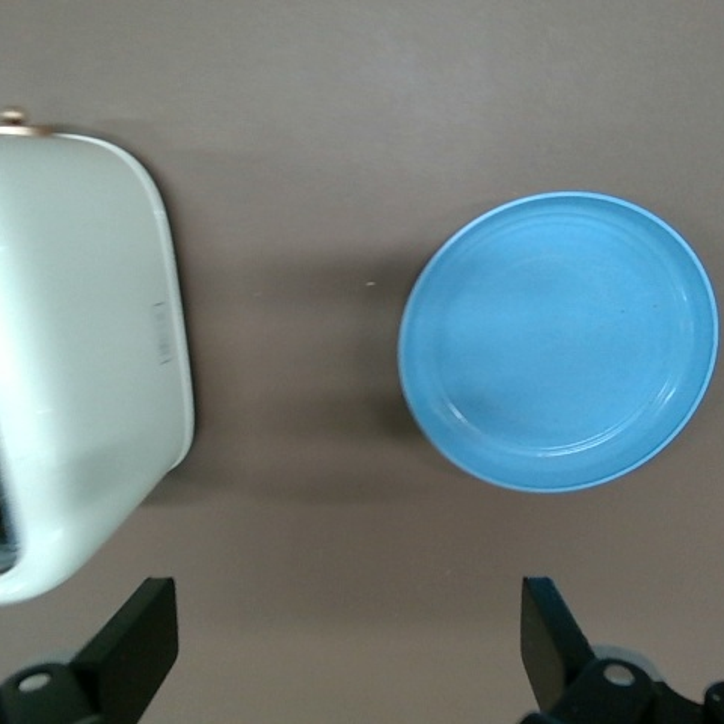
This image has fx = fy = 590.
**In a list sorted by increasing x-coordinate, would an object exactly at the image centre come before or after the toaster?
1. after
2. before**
1

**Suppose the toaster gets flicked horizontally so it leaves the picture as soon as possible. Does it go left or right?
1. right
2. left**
2

